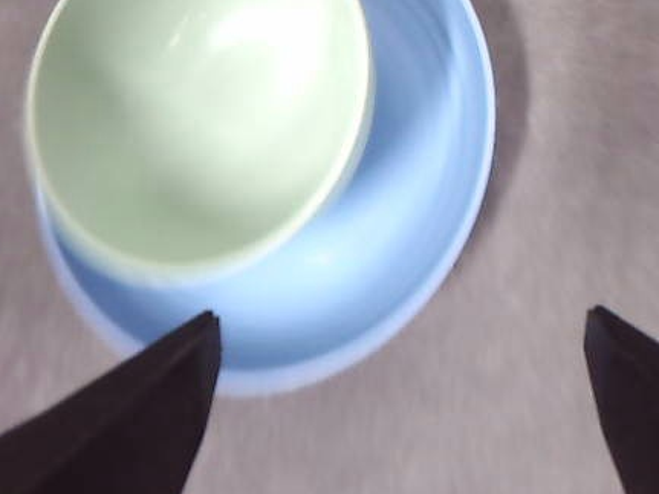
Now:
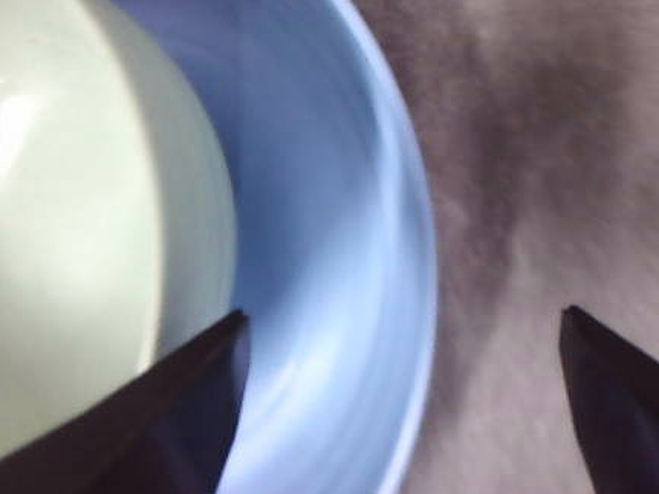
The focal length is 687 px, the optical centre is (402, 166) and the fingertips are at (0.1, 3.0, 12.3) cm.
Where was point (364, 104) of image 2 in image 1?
[442, 34]
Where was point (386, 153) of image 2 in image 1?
[456, 62]
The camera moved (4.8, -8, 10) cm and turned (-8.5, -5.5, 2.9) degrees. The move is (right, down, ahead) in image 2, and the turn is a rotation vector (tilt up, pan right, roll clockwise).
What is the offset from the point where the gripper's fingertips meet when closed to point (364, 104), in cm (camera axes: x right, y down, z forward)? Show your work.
Match in image 1: (442, 34)
Lens distortion: small
With the camera's turn undone = (442, 34) rotated by (8.5, 5.5, -2.9) degrees = (502, -81)
Shift in y = -81 − 104 = -185 px
Pixels from centre = -81 − 166 = -247 px
Depth = (focal length × move down − pixels from centre × move ahead) / shift = (687 × (-8) − (-247) × 10) / (-185) = (-5496 − (-2470)) / (-185) = -3026 / (-185) = 16.4 cm
Right of the camera = (x − centre x) × depth / focal length = (364 − 402) × 16.4 / 687 = -0.9 cm
Down from the camera = (y − centre y) × depth / focal length = (104 − 166) × 16.4 / 687 = -1.5 cm
From the fingertips = (right, down, depth) − fingertips = (-0.9, -1.5, 16.4) − (0.1, 3.0, 12.3) = (-1.0, -4.5, 4.1) cm
Between the fingers? no
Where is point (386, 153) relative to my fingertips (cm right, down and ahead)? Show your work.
Match in image 1: (456, 62)
Lens distortion: small
With the camera's turn undone = (456, 62) rotated by (8.5, 5.5, -2.9) degrees = (518, -52)
Shift in y = -52 − 153 = -205 px
Pixels from centre = -52 − 166 = -218 px
Depth = (focal length × move down − pixels from centre × move ahead) / shift = (687 × (-8) − (-218) × 10) / (-205) = (-5496 − (-2180)) / (-205) = -3316 / (-205) = 16.2 cm
Right of the camera = (x − centre x) × depth / focal length = (386 − 402) × 16.2 / 687 = -0.4 cm
Down from the camera = (y − centre y) × depth / focal length = (153 − 166) × 16.2 / 687 = -0.3 cm
From the fingertips = (right, down, depth) − fingertips = (-0.4, -0.3, 16.2) − (0.1, 3.0, 12.3) = (-0.5, -3.3, 3.9) cm
Between the fingers? no
